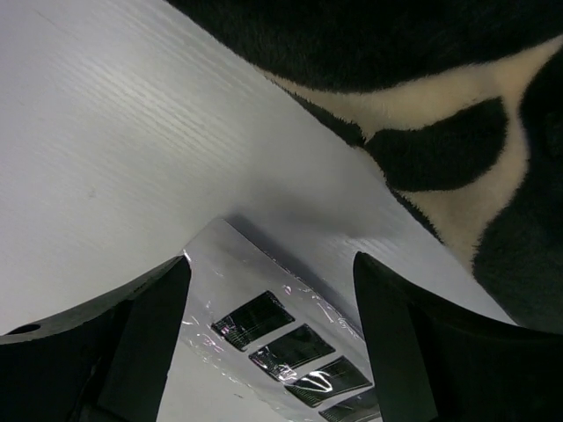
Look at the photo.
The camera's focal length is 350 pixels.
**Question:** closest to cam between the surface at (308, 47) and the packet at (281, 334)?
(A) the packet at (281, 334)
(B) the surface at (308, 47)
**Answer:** B

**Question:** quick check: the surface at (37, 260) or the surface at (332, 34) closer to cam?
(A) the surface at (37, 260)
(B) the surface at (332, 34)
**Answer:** B

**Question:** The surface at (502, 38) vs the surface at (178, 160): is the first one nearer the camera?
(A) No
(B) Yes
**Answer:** B

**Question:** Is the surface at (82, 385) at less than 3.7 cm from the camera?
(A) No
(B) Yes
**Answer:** A

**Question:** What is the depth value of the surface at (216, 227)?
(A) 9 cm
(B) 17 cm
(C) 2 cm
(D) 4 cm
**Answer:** B

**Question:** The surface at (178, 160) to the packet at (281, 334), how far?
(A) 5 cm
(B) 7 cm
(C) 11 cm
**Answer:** C

